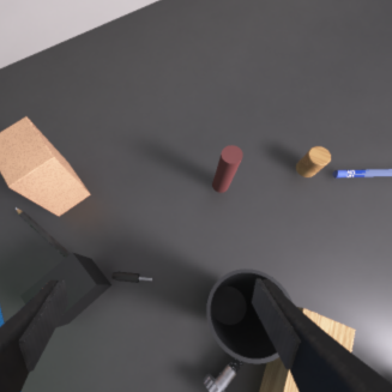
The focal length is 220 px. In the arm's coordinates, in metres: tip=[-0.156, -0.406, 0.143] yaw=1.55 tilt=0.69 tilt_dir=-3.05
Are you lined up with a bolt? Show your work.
Bolt: pixel (222, 381)
Where the gripper would land if lowered vertically: (173, 288)
Gap right in the image ≈ 0.050 m
Gap up in the image ≈ -0.090 m
Image right, in the arm's axes = (cos(yaw), sin(yaw)) = (cos(1.55), sin(1.55)) = (0.021, 1.000)
Image up, in the arm's axes = (-sin(yaw), cos(yaw)) = (-1.000, 0.021)
Move = gap right × image right + gap up × image up = 0.050 × (0.021, 1.000) + (-0.090) × (-1.000, 0.021) = (0.091, 0.048) m
New position = tip + move = (-0.156, -0.406) + (0.091, 0.048) = (-0.065, -0.358) m
Length of the move = √(0.091² + 0.048²) = 0.103 m
Lined up (within 0.02 m)? 0.103 ≥ 0.02, so no
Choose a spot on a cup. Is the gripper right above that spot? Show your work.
Cup: pixel (240, 317)
Where the gripper would land if lowered vertically: (173, 288)
Gap right in the image ≈ 0.077 m
Gap up in the image ≈ -0.031 m
Image right, in the arm's axes = (cos(yaw), sin(yaw)) = (cos(1.55), sin(1.55)) = (0.021, 1.000)
Image up, in the arm's axes = (-sin(yaw), cos(yaw)) = (-1.000, 0.021)
Move = gap right × image right + gap up × image up = 0.077 × (0.021, 1.000) + (-0.031) × (-1.000, 0.021) = (0.033, 0.076) m
New position = tip + move = (-0.156, -0.406) + (0.033, 0.076) = (-0.123, -0.330) m
Length of the move = √(0.033² + 0.076²) = 0.083 m
Lined up (within 0.02 m)? 0.083 ≥ 0.02, so no
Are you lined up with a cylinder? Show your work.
Cylinder: pixel (227, 168)
Where the gripper would land if lowered vertically: (173, 288)
Gap right in the image ≈ 0.063 m
Gap up in the image ≈ 0.127 m
Image right, in the arm's axes = (cos(yaw), sin(yaw)) = (cos(1.55), sin(1.55)) = (0.021, 1.000)
Image up, in the arm's axes = (-sin(yaw), cos(yaw)) = (-1.000, 0.021)
Move = gap right × image right + gap up × image up = 0.063 × (0.021, 1.000) + 0.127 × (-1.000, 0.021) = (-0.126, 0.066) m
New position = tip + move = (-0.156, -0.406) + (-0.126, 0.066) = (-0.282, -0.340) m
Length of the move = √((-0.126)² + 0.066²) = 0.142 m
Lined up (within 0.02 m)? 0.142 ≥ 0.02, so no
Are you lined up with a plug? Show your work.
Plug: pixel (128, 277)
Where the gripper would land if lowered vertically: (173, 288)
Gap right in the image ≈ -0.054 m
Gap up in the image ≈ 0.013 m
Image right, in the arm's axes = (cos(yaw), sin(yaw)) = (cos(1.55), sin(1.55)) = (0.021, 1.000)
Image up, in the arm's axes = (-sin(yaw), cos(yaw)) = (-1.000, 0.021)
Move = gap right × image right + gap up × image up = -0.054 × (0.021, 1.000) + 0.013 × (-1.000, 0.021) = (-0.014, -0.054) m
New position = tip + move = (-0.156, -0.406) + (-0.014, -0.054) = (-0.170, -0.460) m
Length of the move = √((-0.014)² + (-0.054)²) = 0.056 m
Lined up (within 0.02 m)? 0.056 ≥ 0.02, so no
